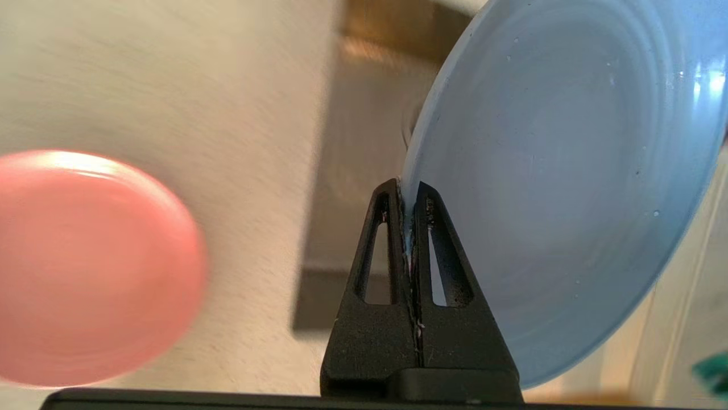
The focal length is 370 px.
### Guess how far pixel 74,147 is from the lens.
approx. 0.313m

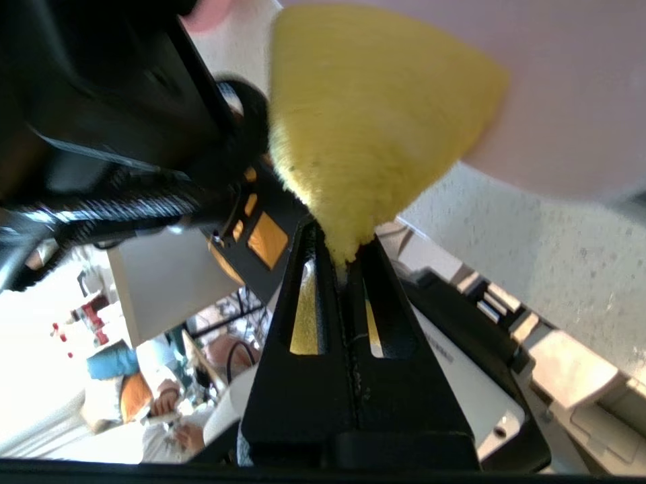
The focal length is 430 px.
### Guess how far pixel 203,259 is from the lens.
approx. 1.868m

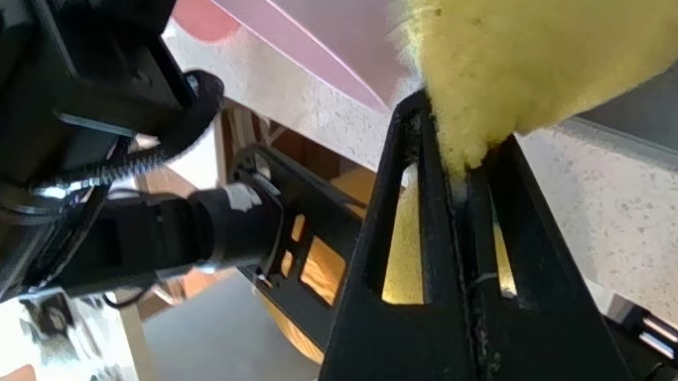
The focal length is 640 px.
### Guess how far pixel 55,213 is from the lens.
approx. 0.271m

